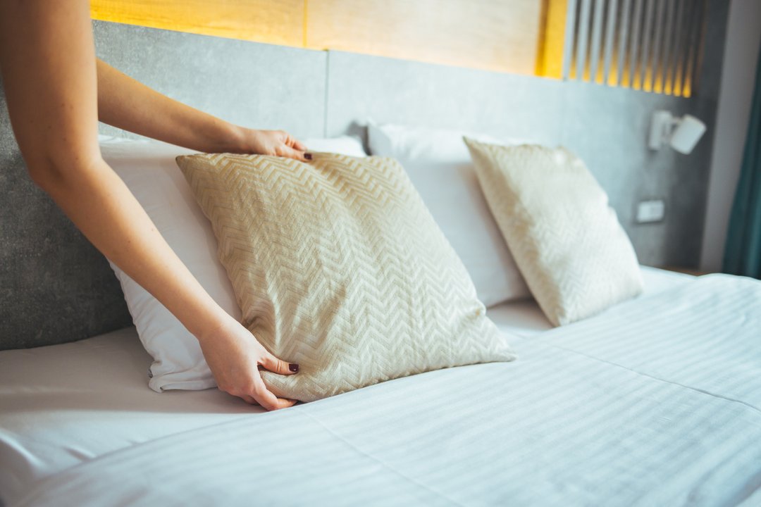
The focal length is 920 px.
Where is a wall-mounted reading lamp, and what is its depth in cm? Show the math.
Position in the image: (675, 132)
Edge pixels: (650, 130), (702, 133)
Apparent size = sqrt((702 - 650)^2 + (133 - 130)^2) = 52 px
Actual size: about 14.6 cm
Depth = focal length * actual size / apparent size = 920 * 14.6 / 52 = 258.3 cm
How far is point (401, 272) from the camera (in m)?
1.246
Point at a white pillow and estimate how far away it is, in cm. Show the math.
Position in the image: (186, 243)
Edge pixels: (170, 386), (186, 150)
Apparent size = sqrt((186 - 170)^2 + (386 - 150)^2) = 237 px
Actual size: about 33.0 cm
Depth = focal length * actual size / apparent size = 920 * 33.0 / 237 = 128.1 cm
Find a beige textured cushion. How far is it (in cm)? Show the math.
Position in the image: (339, 270)
Edge pixels: (177, 158), (511, 359)
Apparent size = sqrt((511 - 177)^2 + (359 - 158)^2) = 390 px
Actual size: about 52.1 cm
Depth = focal length * actual size / apparent size = 920 * 52.1 / 390 = 122.9 cm
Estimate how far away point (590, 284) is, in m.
1.581
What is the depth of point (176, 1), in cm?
156.7
